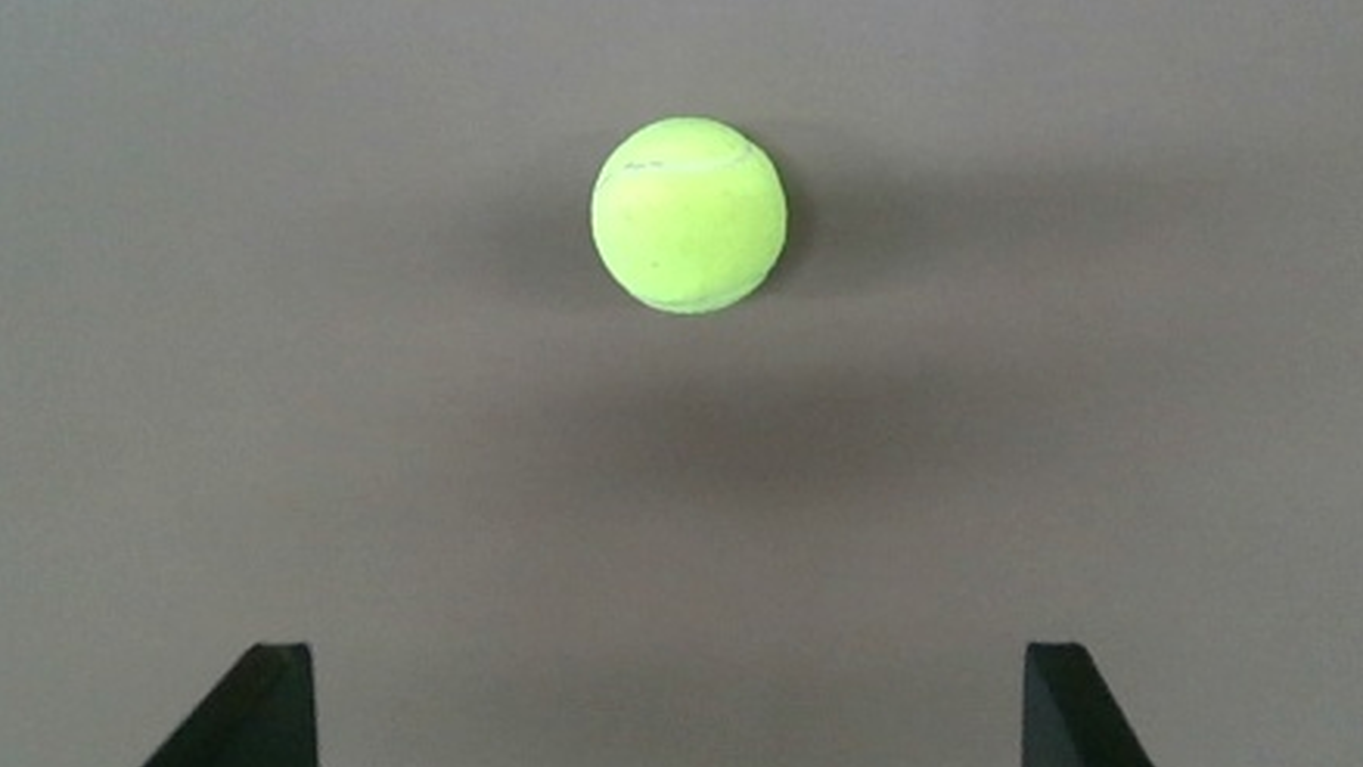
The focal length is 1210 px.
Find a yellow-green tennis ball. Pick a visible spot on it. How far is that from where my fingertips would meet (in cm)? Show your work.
Where the fingertips would meet: pixel (673, 664), depth ≈ 16.4 cm
Yellow-green tennis ball: pixel (687, 197), depth ≈ 39.6 cm
Ahead = object depth - fingertip depth = 39.6 - 16.4 = 23.2 cm
Right of the fingertips ≈ -1.0 cm
Down from the fingertips ≈ -6.6 cm
Straight-line distance = √(ahead² + right² + down²) = √(23.2² + (-1.0)² + (-6.6)²) = 24.1 cm
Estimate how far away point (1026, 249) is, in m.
0.436
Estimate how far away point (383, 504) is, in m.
0.474
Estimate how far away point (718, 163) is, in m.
0.398
